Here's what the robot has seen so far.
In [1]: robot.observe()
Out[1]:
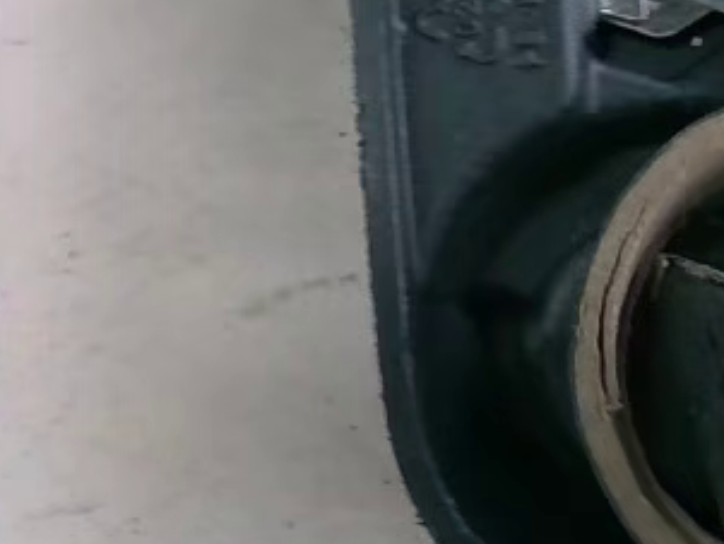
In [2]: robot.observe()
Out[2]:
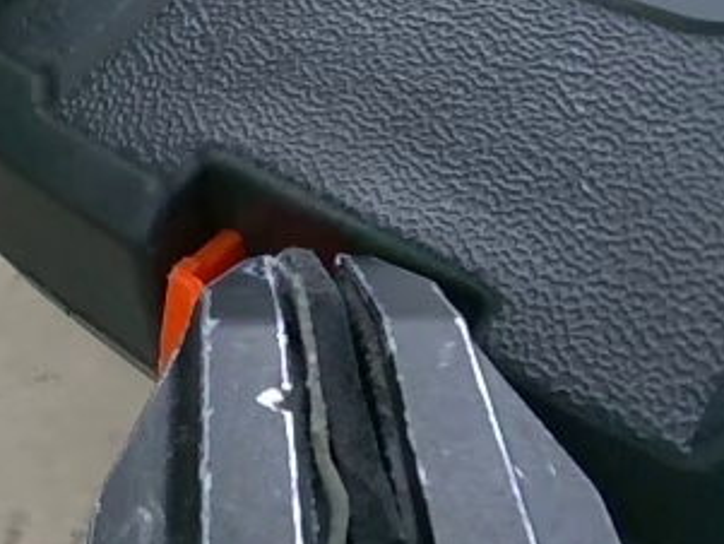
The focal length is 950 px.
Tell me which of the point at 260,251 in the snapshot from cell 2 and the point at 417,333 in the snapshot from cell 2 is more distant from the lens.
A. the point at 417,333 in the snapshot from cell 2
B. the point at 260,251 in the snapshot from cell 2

B. the point at 260,251 in the snapshot from cell 2

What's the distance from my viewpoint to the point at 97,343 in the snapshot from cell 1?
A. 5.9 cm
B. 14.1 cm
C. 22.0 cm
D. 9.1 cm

B. 14.1 cm

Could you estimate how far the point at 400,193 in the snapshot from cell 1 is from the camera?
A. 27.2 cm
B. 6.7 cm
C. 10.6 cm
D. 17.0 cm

C. 10.6 cm

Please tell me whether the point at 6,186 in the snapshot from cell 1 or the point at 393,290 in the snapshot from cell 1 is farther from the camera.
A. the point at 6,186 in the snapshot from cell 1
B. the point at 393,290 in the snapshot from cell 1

A. the point at 6,186 in the snapshot from cell 1

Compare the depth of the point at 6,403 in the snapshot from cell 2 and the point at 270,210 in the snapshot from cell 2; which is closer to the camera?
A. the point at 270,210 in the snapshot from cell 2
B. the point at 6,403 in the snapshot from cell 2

A. the point at 270,210 in the snapshot from cell 2

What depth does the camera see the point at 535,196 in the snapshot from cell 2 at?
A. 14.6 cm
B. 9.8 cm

B. 9.8 cm

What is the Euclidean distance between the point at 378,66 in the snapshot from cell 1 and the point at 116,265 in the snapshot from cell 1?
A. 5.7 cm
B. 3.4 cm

A. 5.7 cm

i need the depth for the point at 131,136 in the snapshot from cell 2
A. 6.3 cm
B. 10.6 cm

B. 10.6 cm

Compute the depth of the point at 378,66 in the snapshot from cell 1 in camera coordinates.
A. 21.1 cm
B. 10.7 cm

B. 10.7 cm

